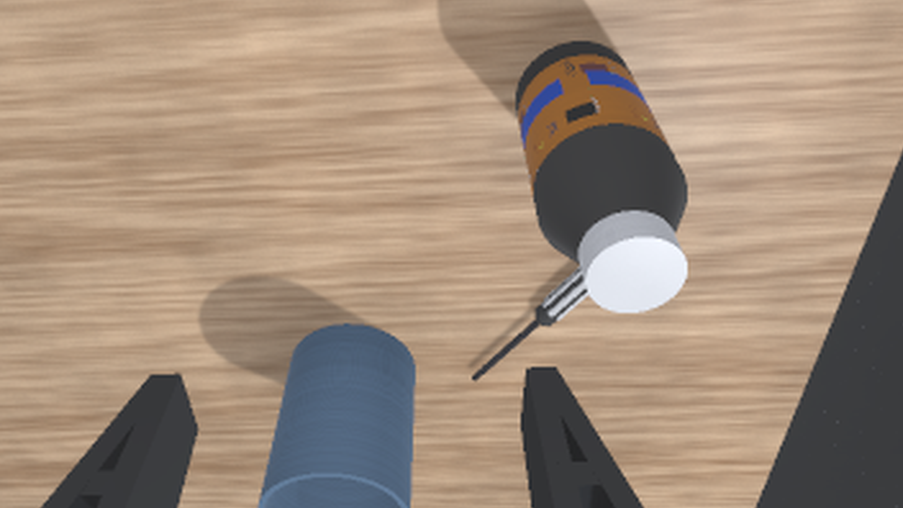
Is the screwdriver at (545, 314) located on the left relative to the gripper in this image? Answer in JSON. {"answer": false}
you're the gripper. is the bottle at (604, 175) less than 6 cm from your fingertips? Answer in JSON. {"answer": false}
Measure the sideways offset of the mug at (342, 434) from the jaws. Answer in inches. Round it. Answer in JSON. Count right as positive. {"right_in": -1}
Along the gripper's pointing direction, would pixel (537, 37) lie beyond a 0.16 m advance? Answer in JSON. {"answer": true}
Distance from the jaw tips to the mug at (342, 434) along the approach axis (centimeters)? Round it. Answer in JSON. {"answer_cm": 14}
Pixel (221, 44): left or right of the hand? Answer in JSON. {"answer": "left"}
